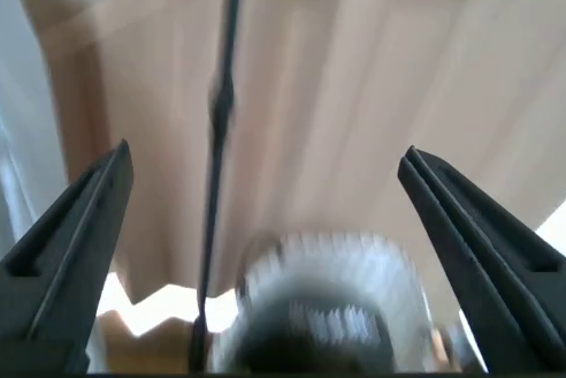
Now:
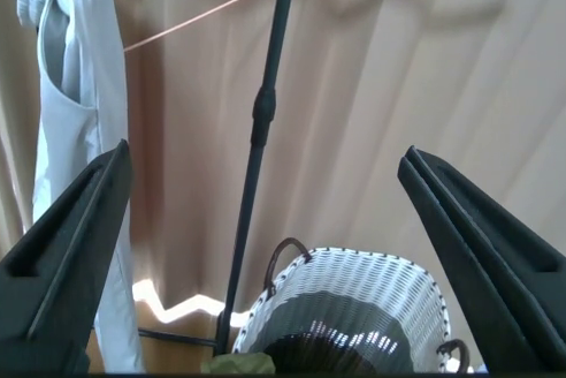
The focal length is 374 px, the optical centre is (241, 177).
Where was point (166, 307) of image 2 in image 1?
[134, 301]
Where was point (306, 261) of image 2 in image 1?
[278, 252]
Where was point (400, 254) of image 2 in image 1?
[373, 236]
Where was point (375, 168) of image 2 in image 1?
[346, 155]
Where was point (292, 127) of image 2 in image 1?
[256, 117]
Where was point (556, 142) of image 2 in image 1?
[528, 117]
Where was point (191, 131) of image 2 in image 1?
[143, 127]
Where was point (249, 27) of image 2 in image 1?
[199, 6]
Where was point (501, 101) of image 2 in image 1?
[475, 79]
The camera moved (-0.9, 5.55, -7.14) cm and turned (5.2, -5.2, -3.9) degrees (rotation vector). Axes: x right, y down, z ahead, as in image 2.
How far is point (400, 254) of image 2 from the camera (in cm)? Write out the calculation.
In image 1: (373, 236)
Lens distortion: small
Without the rotation = (373, 236) rotated by (-5.2, 5.2, 3.9) degrees = (410, 285)
Disparity in y = 285 - 254 = 31 px
Pixels from centre = 285 - 177 = 108 px
Depth = (focal length · move down - pixels from centre · move ahead) / disparity = (374 · 5.55 - 108 · (-7.14)) / 31 = (2075.7 - (-771.12)) / 31 = 2846.82 / 31 = 91.8 cm
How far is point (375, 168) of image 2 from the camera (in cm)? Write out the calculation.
In image 1: (346, 155)
Lens distortion: small
Without the rotation = (346, 155) rotated by (-5.2, 5.2, 3.9) degrees = (384, 197)
Disparity in y = 197 - 168 = 29 px
Pixels from centre = 197 - 177 = 20 px
Depth = (focal length · move down - pixels from centre · move ahead) / disparity = (374 · 5.55 - 20 · (-7.14)) / 29 = (2075.7 - (-142.8)) / 29 = 2218.5 / 29 = 76.5 cm
